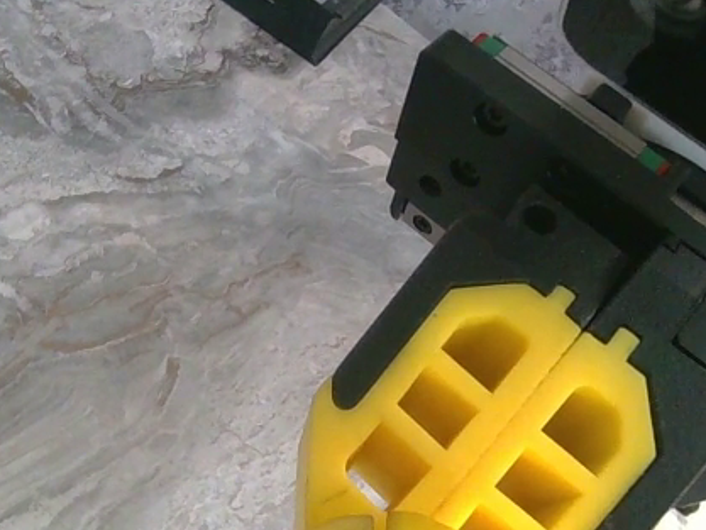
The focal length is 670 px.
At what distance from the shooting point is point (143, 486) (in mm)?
236

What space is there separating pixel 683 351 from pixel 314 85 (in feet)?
1.340

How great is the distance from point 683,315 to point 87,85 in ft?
1.103

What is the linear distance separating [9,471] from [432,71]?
192mm

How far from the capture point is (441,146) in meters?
0.128

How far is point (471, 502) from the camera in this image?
95mm

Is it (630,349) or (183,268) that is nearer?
(630,349)

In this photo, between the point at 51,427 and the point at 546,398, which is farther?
the point at 51,427

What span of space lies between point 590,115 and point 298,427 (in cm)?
20.4

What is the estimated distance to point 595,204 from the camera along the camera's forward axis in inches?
4.37

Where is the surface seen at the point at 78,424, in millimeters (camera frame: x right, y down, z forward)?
(-100, 58, 239)

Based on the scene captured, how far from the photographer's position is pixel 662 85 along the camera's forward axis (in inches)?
3.47

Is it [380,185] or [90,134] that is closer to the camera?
[90,134]

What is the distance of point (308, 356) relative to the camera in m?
0.314

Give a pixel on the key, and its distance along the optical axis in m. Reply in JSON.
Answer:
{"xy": [366, 490], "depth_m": 0.099}

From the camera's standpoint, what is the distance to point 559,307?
0.102 m

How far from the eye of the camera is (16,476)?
217 millimetres

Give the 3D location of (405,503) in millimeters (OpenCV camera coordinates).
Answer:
(8, 35, 96)
